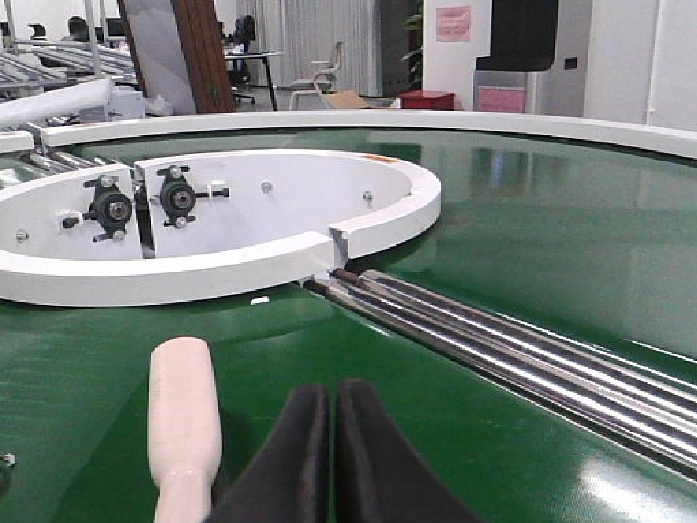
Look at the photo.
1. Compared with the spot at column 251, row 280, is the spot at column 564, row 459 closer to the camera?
Yes.
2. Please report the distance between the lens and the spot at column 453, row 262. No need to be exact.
Depth: 0.74 m.
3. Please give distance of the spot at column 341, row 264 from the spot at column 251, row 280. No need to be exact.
It comes to 0.11 m.
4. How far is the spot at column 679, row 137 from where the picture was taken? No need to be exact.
Around 1.19 m.
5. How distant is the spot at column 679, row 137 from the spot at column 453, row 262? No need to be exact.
The distance is about 0.68 m.
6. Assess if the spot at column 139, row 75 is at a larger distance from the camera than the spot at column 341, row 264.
Yes.
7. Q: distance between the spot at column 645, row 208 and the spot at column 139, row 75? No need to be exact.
I get 1.93 m.
